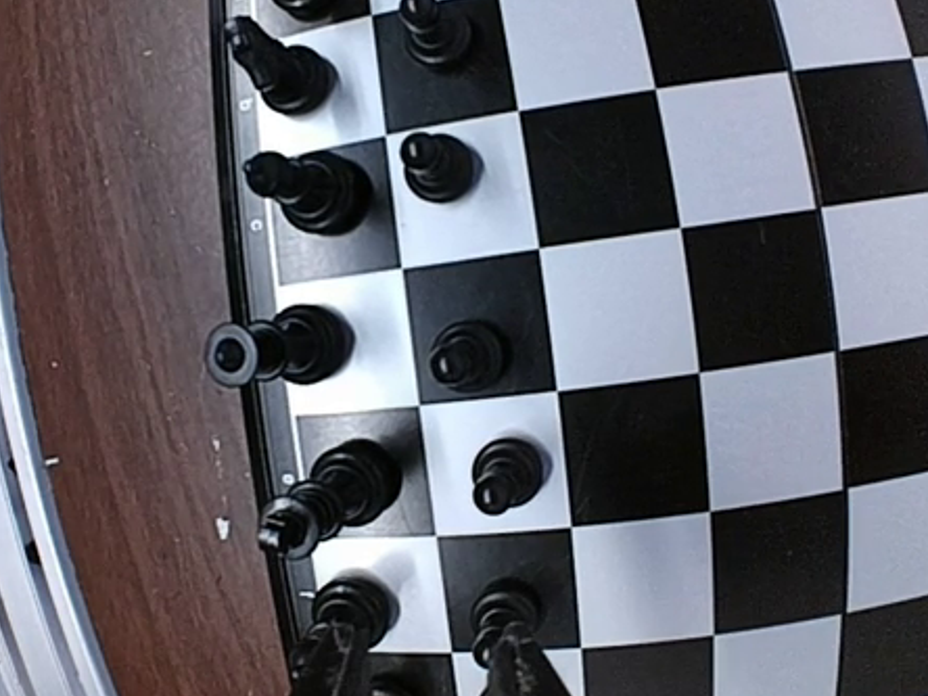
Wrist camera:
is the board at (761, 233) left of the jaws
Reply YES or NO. NO
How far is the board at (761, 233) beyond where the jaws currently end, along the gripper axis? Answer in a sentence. The fingertips would draw level with the board at (761, 233) after a forward move of 0.071m.
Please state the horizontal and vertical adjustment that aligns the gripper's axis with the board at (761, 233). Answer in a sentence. Aligning the claw with the board at (761, 233) in the gripper frame takes 0.073m right and 0.039m up.
